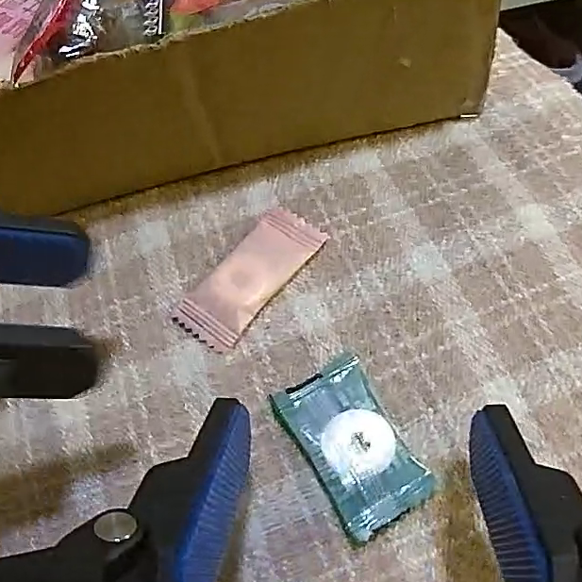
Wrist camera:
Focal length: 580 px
Considering the gripper fingers open to 10 mm, is the green candy packet near (336, 421) too wide to fit between them? Answer yes or no.

yes

When the green candy packet near (336, 421) is moved to the pink packet near (246, 280), does it go right or left in the photo?

left

Please state how far the box near (346, 63) has to travel left/right, up/down and forward/back, in directions relative to the camera, to get to the pink packet near (246, 280). Report lengths in mm. Roughly is fine. Positive means left and down and forward.

(30, 67, -1)

When the green candy packet near (336, 421) is moved to the pink packet near (246, 280), is the motion up or down in the image?

up

